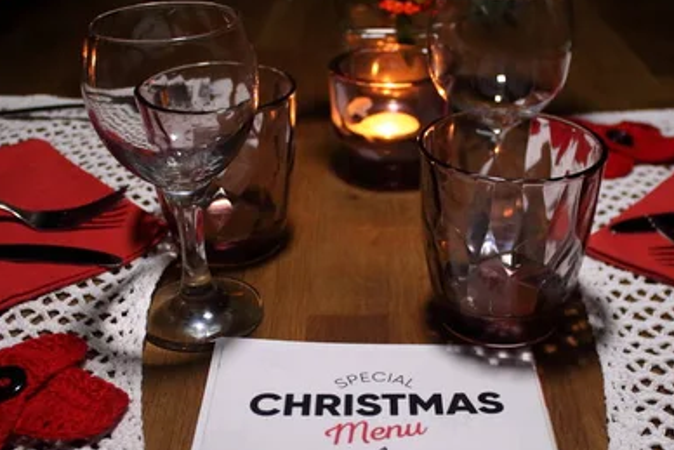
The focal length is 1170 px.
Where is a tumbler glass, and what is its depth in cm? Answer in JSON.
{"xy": [506, 221], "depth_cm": 52.1}
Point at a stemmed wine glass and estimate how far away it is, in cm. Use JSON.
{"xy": [176, 141], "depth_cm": 50.0}
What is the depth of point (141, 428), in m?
0.46
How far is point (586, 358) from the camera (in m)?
0.51
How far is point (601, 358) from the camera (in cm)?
50.4
